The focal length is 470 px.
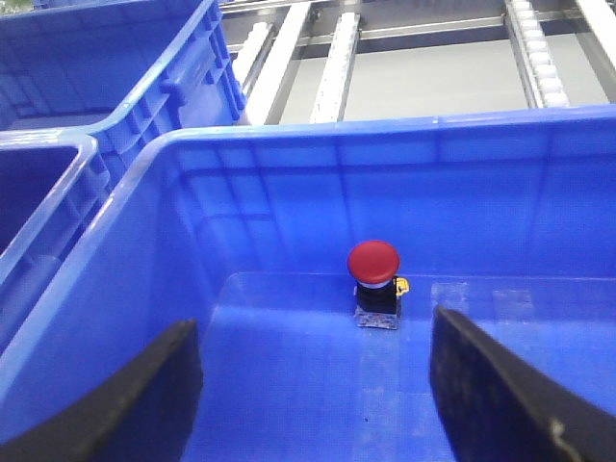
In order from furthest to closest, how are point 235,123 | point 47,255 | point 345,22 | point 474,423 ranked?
point 345,22, point 235,123, point 47,255, point 474,423

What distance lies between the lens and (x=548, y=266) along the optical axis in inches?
14.75

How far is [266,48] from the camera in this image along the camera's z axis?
86.7cm

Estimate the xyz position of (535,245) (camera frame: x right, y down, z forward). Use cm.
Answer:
(17.0, 1.9, 36.1)

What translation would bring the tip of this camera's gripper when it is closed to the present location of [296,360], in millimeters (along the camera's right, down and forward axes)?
(-13, 79, 259)

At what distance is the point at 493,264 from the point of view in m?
0.383

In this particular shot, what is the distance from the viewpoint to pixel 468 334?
9.8cm

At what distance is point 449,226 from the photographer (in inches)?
14.21

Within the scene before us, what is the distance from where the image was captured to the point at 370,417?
13.21 inches

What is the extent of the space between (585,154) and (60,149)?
1.223ft

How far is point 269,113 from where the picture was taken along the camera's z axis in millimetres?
645

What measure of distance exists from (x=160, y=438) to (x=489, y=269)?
346mm

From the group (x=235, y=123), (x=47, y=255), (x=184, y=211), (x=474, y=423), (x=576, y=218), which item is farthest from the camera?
(x=235, y=123)

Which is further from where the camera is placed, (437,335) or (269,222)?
(269,222)

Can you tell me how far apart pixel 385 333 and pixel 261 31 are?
2.255 ft

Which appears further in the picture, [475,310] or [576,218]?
[475,310]

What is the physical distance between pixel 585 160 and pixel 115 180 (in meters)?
0.348

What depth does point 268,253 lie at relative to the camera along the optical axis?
421 mm

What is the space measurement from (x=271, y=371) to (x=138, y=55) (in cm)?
49.6

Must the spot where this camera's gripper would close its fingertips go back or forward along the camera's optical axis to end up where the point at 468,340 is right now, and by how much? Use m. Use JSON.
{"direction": "back", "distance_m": 0.021}

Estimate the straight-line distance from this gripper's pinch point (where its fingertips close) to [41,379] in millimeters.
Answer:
186

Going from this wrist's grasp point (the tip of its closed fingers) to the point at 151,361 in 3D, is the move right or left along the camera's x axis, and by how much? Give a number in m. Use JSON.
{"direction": "left", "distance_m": 0.032}

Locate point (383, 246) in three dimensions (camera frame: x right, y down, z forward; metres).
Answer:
(0.052, 0.019, 0.344)

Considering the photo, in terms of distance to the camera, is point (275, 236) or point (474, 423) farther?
point (275, 236)

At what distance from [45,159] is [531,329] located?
40.0 cm

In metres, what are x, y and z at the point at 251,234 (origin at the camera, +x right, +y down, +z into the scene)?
(-0.052, 0.011, 0.406)

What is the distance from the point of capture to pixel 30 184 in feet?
1.331
